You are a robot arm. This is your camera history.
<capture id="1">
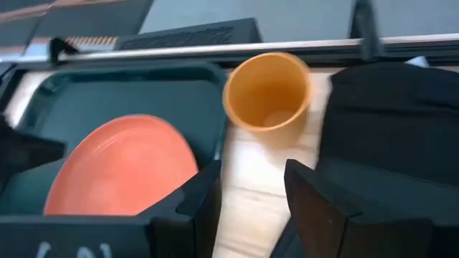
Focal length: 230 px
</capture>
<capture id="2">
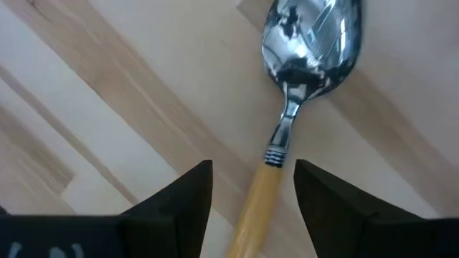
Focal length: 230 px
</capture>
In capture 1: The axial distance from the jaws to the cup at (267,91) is 7 in.
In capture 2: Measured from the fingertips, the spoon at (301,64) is 2 in away.
